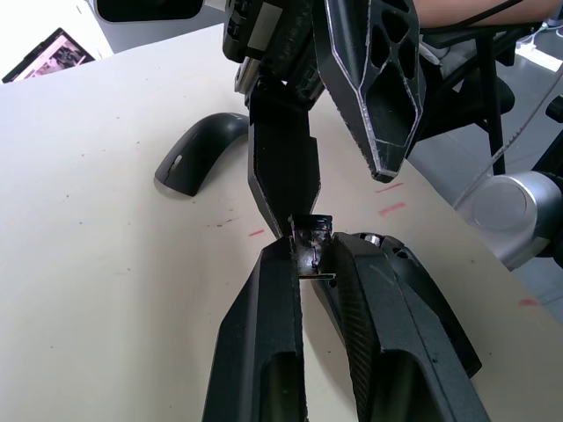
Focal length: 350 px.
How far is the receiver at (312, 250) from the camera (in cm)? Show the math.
Actual span ≈ 2.0 cm
Edge pixels: (310, 214), (314, 277)
Span in pixels = √((314 − 310)² + (277 − 214)²) = 63 px
Depth = focal length × actual span / span in pixels = 350 × 2.0 / 63 = 11.1 cm
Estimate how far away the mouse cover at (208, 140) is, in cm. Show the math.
Actual span ≈ 9.4 cm
Edge pixels: (169, 187), (233, 112)
Span in pixels = √((233 − 169)² + (187 − 112)²) = 99 px
Depth = focal length × actual span / span in pixels = 350 × 9.4 / 99 = 33.2 cm
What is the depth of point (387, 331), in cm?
6.2
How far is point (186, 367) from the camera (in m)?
0.20
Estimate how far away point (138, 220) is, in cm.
29.8
